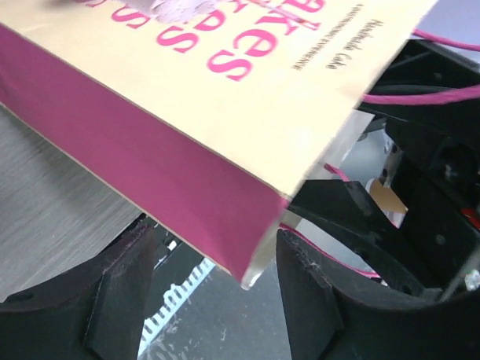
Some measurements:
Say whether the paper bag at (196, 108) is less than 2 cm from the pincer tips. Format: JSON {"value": false}
